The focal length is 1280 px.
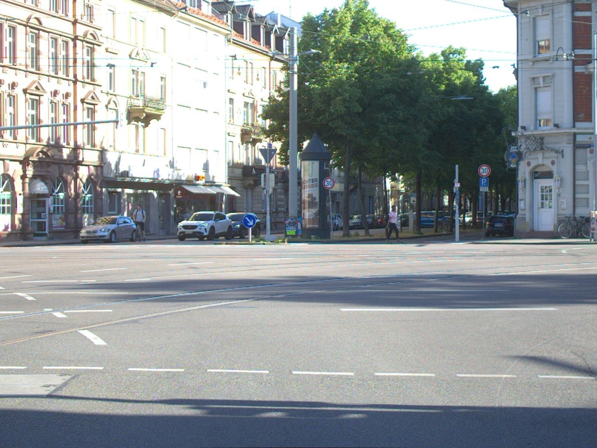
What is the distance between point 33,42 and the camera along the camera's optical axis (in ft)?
221

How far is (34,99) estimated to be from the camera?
221ft

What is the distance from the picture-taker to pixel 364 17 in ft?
229

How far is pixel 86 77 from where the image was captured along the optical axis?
241ft

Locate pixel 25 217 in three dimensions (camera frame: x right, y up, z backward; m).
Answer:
(-14.33, 0.32, -67.08)

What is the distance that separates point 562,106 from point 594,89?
1747 mm

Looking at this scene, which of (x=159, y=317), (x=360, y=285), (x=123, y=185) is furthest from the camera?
(x=123, y=185)

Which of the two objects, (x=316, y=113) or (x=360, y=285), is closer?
(x=360, y=285)

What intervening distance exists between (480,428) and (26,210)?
199ft

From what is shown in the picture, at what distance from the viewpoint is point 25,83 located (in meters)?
66.5

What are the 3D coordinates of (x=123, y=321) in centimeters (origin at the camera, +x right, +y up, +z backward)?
(-207, -114, -1510)

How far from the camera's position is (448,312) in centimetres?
1686

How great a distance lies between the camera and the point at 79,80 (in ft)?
238

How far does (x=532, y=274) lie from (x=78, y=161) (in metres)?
51.0

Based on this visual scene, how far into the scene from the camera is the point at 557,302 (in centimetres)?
1847

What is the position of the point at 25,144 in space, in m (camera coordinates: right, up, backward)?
(-14.23, 4.12, -66.62)

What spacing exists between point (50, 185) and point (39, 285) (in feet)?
157

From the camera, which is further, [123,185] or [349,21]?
[123,185]

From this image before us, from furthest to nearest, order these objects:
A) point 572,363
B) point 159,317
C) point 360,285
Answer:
point 360,285 > point 159,317 > point 572,363

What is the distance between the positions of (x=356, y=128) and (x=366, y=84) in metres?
2.71

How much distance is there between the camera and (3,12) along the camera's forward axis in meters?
64.0

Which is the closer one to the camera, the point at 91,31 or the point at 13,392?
the point at 13,392

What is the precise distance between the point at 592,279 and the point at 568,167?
117 ft
